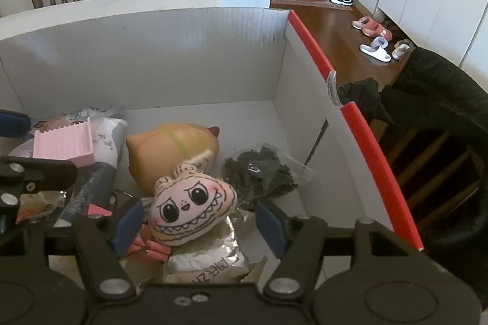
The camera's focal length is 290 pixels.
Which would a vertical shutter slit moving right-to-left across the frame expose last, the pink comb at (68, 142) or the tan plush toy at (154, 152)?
The pink comb
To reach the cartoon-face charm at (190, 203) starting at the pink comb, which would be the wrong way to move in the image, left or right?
Left
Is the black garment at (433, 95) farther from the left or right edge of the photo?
Left
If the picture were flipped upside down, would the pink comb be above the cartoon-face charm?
No
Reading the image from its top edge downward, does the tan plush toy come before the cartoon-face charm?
Yes
